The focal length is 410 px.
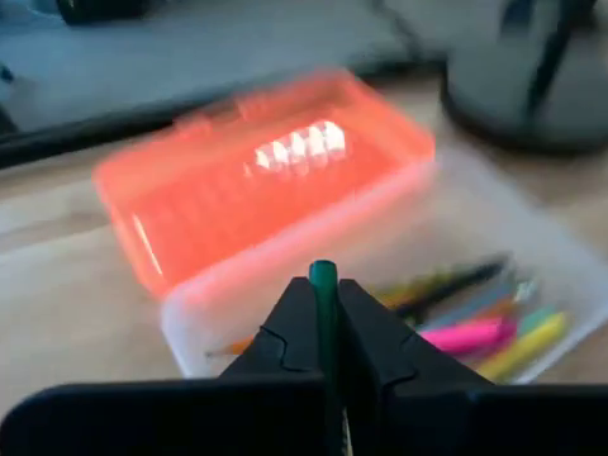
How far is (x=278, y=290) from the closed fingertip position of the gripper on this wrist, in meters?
0.15

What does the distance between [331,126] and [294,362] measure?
313mm

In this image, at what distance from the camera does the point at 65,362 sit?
23.3 centimetres

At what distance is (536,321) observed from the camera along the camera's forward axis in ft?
0.77

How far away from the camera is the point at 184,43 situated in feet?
7.18

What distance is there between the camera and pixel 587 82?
0.35m

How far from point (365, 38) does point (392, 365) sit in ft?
7.72

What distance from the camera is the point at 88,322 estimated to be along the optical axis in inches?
9.81

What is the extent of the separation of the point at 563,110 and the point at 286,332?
1.130 feet

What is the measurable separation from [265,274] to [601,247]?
224 millimetres

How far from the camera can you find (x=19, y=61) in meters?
2.13

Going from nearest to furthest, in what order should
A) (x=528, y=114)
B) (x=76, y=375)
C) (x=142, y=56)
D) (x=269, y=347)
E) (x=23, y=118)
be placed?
(x=269, y=347)
(x=76, y=375)
(x=528, y=114)
(x=23, y=118)
(x=142, y=56)

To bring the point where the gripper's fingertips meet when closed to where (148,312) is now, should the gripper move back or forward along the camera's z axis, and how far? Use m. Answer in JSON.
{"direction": "forward", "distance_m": 0.143}

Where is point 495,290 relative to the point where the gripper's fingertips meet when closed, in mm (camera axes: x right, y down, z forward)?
(107, 18, 136)

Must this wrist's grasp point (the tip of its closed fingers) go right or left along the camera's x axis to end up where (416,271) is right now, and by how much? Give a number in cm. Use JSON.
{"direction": "right", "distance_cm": 6.4}

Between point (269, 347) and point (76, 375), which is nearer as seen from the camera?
point (269, 347)

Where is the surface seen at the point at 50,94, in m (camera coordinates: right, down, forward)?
(-1.210, -0.636, 1.919)

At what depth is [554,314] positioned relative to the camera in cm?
23.5

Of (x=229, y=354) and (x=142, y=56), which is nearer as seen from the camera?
(x=229, y=354)

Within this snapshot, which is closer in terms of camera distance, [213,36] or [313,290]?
[313,290]

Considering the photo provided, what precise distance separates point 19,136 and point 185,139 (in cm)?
15.3

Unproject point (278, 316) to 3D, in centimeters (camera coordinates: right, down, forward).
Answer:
(-0.5, 1.8, 8.2)

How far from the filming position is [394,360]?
0.212ft

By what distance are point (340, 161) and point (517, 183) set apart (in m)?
0.14

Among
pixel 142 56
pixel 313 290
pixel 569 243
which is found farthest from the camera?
pixel 142 56

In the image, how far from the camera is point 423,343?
0.07 m

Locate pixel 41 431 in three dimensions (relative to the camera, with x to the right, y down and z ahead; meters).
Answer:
(-0.022, 0.017, 0.034)
